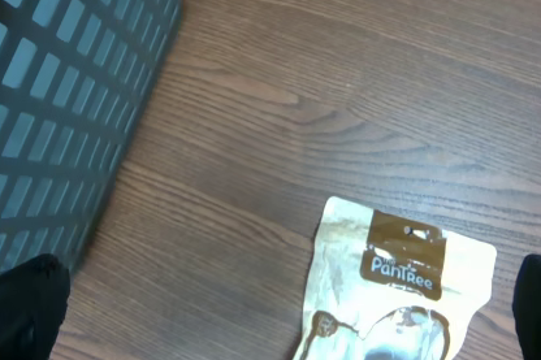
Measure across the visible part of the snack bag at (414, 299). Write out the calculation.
Actual size ≈ 14.7 cm
Edges: (309, 278), (475, 311)
Size in the image = √((475 − 309)² + (311 − 278)²) = 169 px
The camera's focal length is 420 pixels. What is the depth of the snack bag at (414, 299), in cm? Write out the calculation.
Depth = focal length × actual size ÷ size in the image = 420 × 14.7 ÷ 169 = 36.5 cm
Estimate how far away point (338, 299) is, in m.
0.37
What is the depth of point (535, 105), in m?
0.40
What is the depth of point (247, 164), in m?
0.41
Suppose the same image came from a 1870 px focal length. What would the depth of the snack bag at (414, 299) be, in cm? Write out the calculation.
Depth = focal length × actual size ÷ size in the image = 1870 × 14.7 ÷ 169 = 162.7 cm
